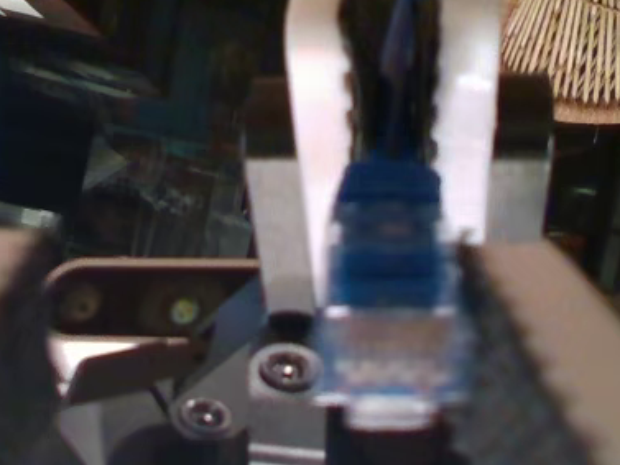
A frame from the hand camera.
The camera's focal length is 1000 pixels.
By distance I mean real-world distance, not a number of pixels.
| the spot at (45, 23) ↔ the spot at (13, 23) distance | 0.12m. |
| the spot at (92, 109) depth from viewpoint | 2.78m. |
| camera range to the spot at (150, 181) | 2.85m. |
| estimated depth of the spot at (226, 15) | 2.75m. |
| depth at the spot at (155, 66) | 2.75m. |
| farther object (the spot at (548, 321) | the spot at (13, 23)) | The spot at (13, 23). |
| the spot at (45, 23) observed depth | 2.12m. |
